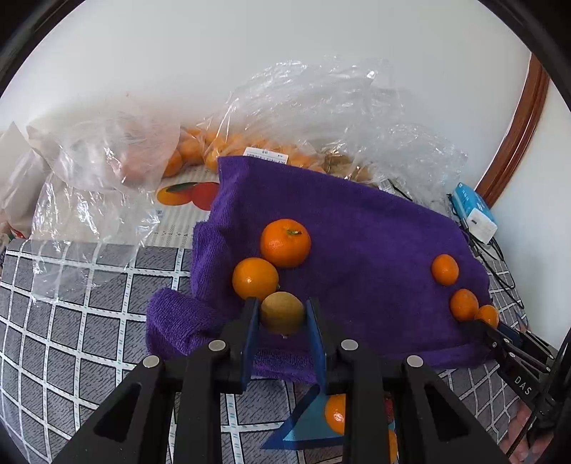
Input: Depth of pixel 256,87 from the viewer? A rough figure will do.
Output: It's roughly 23 cm from the lens.
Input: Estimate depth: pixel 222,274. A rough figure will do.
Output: Depth: 15 cm.
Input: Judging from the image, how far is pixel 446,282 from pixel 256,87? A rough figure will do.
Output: About 35 cm, straight-line.
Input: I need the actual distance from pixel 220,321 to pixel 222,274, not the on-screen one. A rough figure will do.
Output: About 4 cm.
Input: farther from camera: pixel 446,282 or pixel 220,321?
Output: Pixel 446,282 is deeper.
